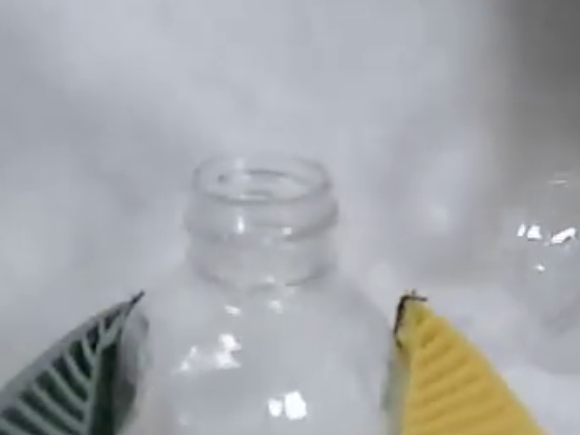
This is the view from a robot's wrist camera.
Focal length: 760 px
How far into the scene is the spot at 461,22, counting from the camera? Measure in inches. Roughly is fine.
6in
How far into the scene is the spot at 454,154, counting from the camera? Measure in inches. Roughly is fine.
7in
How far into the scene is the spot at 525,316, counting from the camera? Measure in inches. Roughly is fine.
7in
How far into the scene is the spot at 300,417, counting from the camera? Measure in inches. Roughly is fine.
4in
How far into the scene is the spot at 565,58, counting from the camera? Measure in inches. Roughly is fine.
6in
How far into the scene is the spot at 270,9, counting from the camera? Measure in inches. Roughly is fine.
6in
